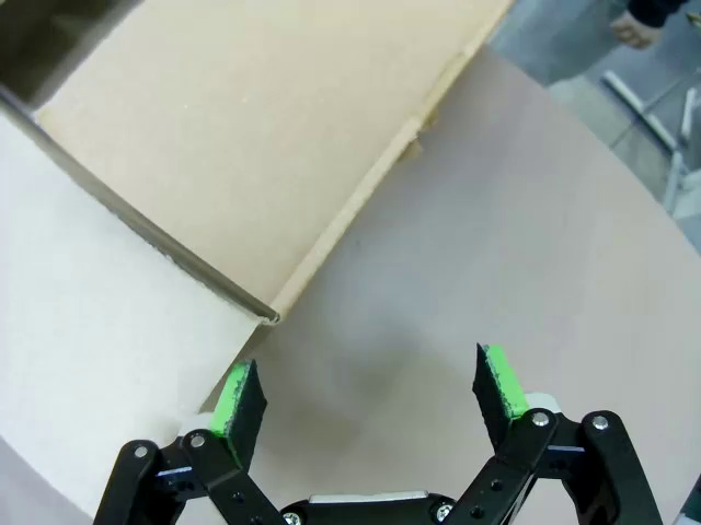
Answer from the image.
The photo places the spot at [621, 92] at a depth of 115 cm.
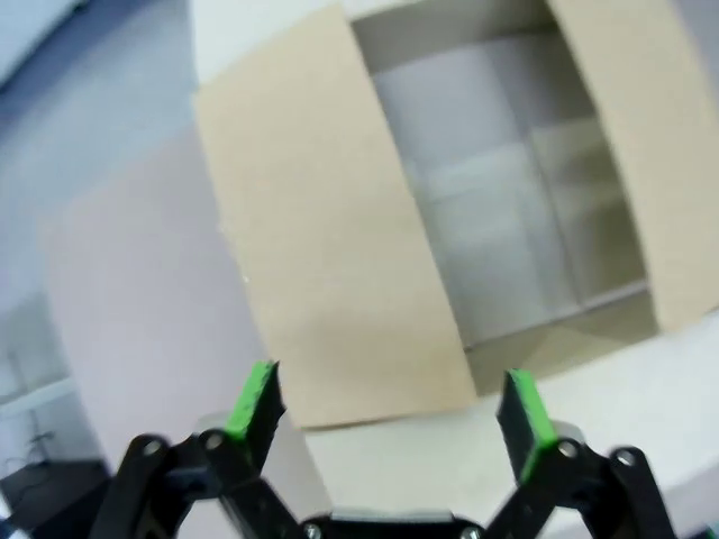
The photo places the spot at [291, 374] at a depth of 25 cm.
